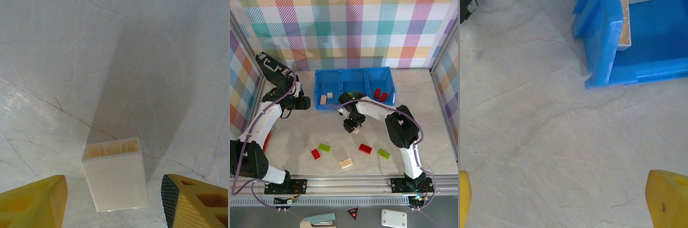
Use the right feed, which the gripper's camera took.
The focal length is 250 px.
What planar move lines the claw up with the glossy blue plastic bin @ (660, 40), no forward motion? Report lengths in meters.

0.119 metres right / 0.001 metres up

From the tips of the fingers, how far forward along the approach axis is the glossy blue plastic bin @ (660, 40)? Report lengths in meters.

0.208 metres

